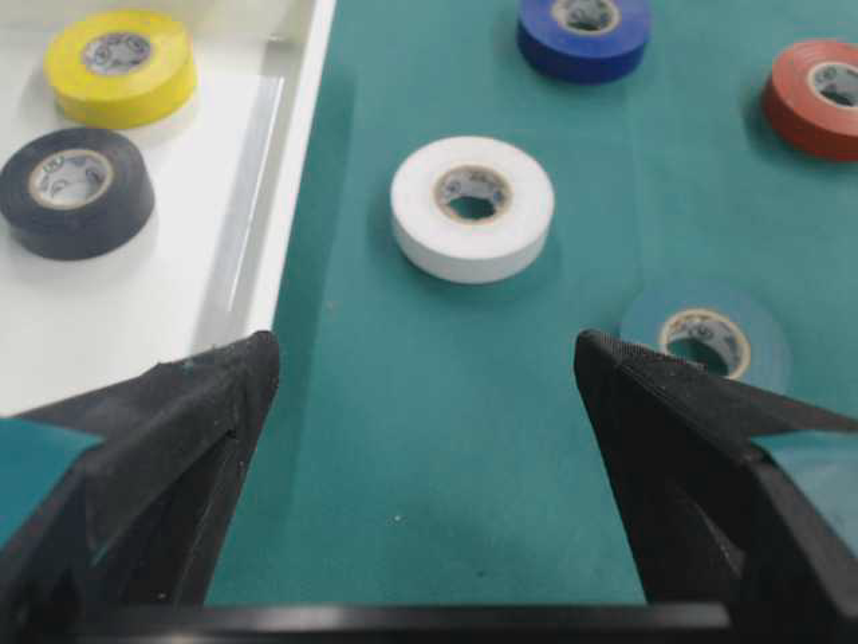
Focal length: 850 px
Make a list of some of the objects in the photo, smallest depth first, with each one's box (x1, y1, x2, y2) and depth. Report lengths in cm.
1. blue tape roll: [621, 280, 792, 393], 36.1 cm
2. white tape roll: [391, 137, 555, 284], 38.7 cm
3. white tray: [0, 0, 335, 416], 39.1 cm
4. black tape roll: [0, 127, 154, 259], 40.6 cm
5. yellow tape roll: [44, 11, 196, 129], 43.7 cm
6. red tape roll: [763, 40, 858, 161], 44.3 cm
7. blue tape roll: [517, 0, 650, 83], 46.2 cm

